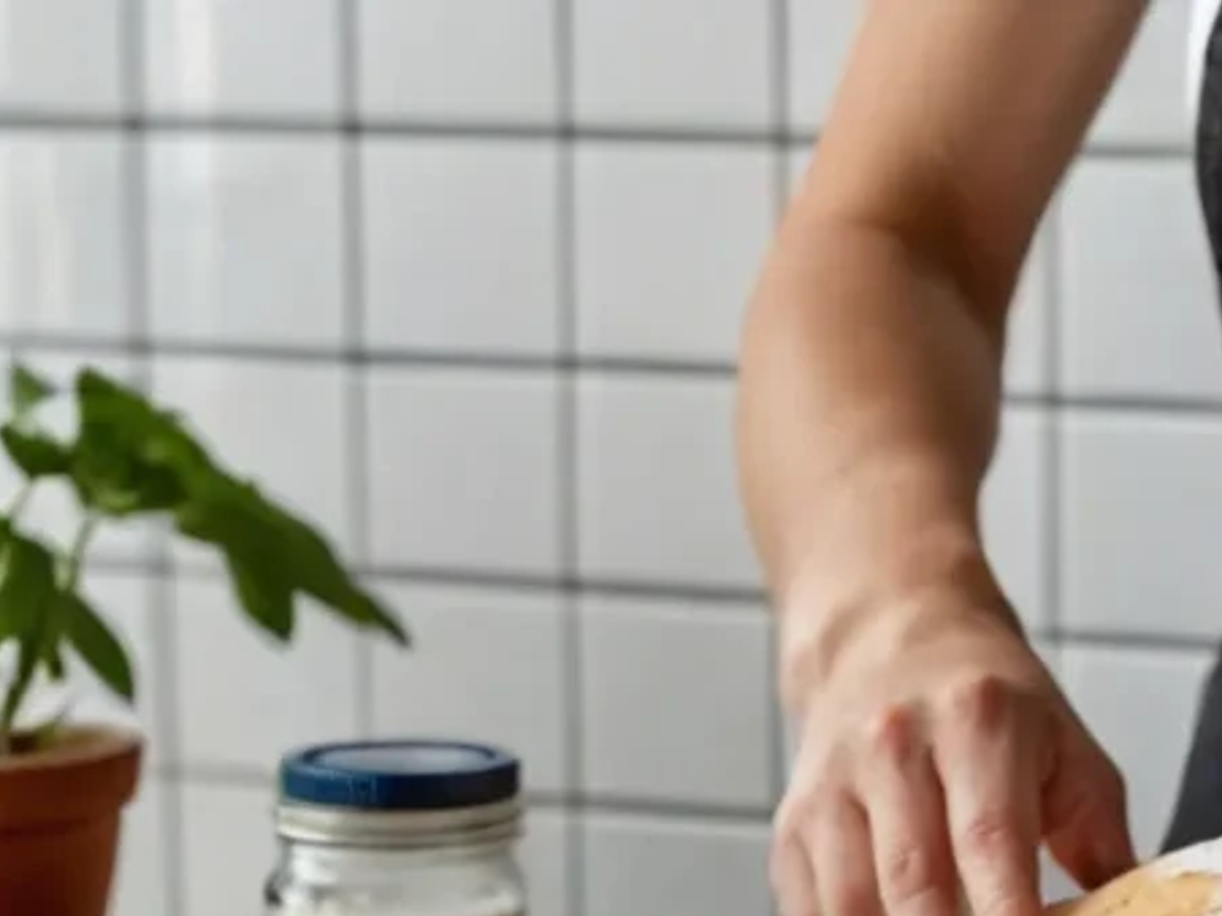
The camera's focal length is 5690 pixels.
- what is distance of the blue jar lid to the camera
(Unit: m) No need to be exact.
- 1.5 m
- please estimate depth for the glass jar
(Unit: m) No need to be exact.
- 1.6 m
